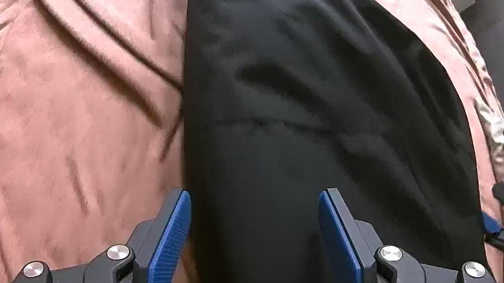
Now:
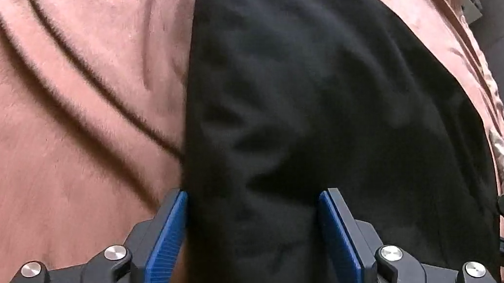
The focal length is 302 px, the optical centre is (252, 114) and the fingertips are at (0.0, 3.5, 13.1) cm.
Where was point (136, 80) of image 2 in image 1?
[145, 34]
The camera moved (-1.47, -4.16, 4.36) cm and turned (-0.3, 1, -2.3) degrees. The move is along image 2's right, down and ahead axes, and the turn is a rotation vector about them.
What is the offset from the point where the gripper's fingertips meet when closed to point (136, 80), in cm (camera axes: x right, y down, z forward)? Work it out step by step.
In image 1: (145, 34)
Lens distortion: too large to triangulate
Depth by eye ≈ 14.8 cm
Right of the camera ≈ -6.0 cm
Down from the camera ≈ -1.8 cm
Offset = (right, down, depth) − fingertips = (-6.0, -1.8, 14.8) − (0.0, 3.5, 13.1) = (-6.0, -5.3, 1.7) cm
Between the fingers? no
